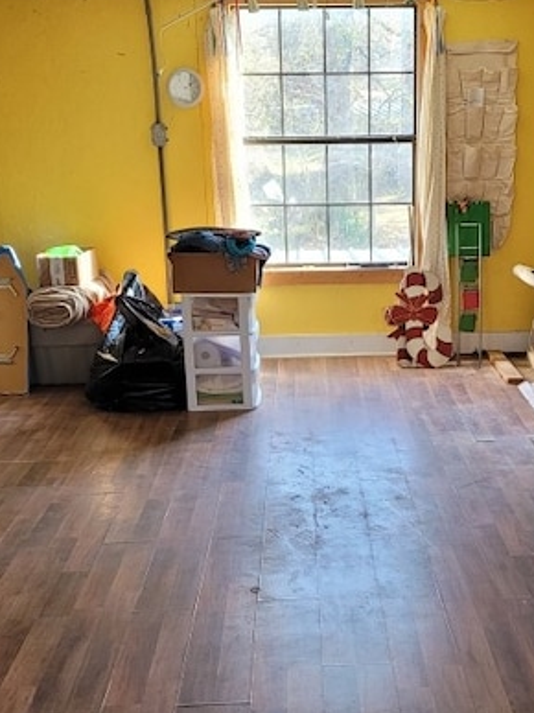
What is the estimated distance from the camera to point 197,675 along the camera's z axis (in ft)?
9.71

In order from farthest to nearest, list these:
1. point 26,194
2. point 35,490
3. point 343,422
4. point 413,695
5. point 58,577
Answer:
point 26,194
point 343,422
point 35,490
point 58,577
point 413,695

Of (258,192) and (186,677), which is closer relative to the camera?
(186,677)

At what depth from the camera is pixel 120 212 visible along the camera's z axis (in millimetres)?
6849

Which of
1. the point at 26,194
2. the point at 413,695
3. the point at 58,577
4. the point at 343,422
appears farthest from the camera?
the point at 26,194

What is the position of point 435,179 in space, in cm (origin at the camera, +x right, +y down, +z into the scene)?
(109, -112, 656)

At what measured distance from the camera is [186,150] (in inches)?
266

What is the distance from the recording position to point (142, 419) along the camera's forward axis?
18.9 feet

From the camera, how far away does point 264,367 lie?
6865mm

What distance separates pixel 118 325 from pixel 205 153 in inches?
53.4

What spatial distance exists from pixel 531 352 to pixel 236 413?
2065 mm

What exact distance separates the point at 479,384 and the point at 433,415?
75 centimetres

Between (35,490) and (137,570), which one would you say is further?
(35,490)

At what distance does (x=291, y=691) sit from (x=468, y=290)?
436 centimetres

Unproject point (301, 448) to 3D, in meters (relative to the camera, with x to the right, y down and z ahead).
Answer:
(0.18, 0.47, 5.11)

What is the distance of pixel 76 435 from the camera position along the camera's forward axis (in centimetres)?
548

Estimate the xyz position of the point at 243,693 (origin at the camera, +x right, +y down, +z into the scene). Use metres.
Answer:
(-0.07, 0.97, 2.84)

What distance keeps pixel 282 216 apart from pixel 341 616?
405 cm

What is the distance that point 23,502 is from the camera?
450 centimetres

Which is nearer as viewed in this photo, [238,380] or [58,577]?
[58,577]

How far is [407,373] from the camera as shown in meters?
6.54

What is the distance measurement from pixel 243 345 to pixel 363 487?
5.12 feet

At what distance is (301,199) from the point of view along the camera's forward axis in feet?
22.6
